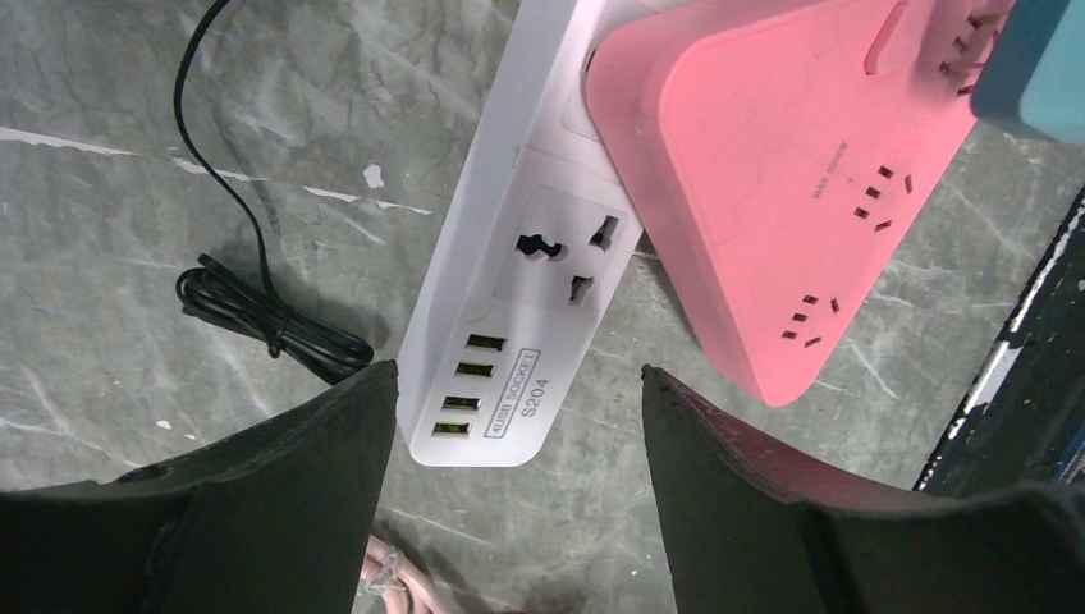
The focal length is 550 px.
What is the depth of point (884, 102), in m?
0.142
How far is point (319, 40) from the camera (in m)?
0.167
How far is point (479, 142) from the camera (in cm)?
16.1
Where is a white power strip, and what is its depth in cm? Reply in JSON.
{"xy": [540, 233], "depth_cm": 15.3}
